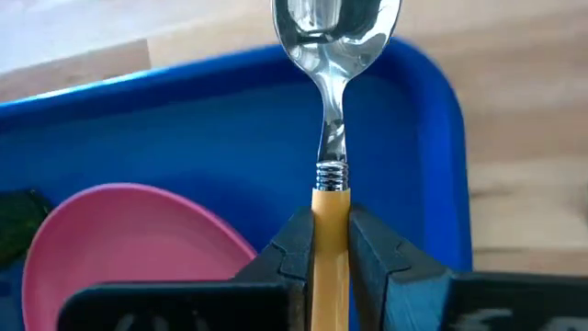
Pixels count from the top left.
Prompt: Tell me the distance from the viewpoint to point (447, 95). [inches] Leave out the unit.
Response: 6.6

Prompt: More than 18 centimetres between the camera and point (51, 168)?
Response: Yep.

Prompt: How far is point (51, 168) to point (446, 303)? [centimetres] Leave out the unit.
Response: 35.0

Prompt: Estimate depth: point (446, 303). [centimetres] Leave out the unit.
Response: 4.3

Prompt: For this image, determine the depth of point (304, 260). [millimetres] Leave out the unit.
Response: 66

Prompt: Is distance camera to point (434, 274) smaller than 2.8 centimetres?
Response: Nope.

